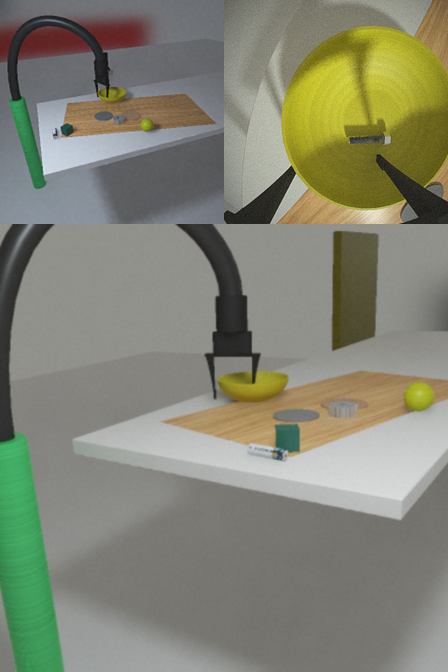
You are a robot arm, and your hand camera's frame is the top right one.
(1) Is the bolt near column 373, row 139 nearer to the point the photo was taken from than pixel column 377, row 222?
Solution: yes
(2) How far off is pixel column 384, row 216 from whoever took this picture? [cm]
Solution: 14.8
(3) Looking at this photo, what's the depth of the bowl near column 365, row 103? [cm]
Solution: 13.3
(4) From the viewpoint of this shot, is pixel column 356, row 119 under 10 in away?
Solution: yes
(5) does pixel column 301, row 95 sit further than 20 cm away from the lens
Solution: no
